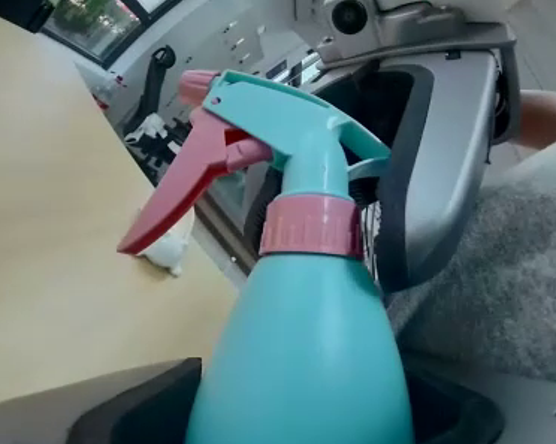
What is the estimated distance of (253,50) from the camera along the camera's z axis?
2322 millimetres

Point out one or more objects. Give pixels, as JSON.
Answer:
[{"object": "teal spray bottle", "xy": [307, 375]}]

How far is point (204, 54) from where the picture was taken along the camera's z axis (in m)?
1.98

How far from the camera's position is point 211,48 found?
196.0 centimetres

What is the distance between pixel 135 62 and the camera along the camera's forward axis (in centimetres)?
182.2
